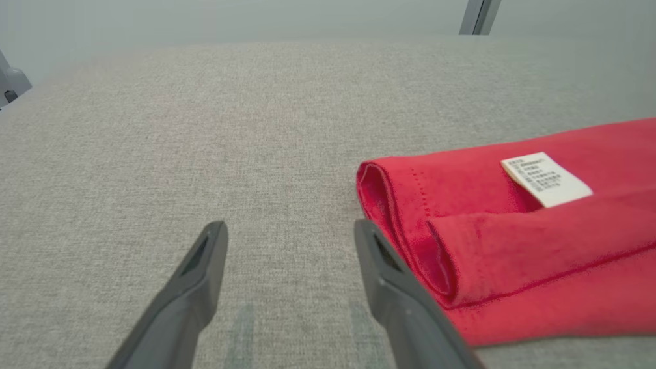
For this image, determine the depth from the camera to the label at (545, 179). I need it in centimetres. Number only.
15.5

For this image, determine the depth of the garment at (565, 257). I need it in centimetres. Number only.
13.0

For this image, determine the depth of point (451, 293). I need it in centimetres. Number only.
11.9

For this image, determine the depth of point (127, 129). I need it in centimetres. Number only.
22.5

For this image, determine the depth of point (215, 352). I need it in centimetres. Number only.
11.7

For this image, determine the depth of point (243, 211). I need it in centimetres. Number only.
16.5

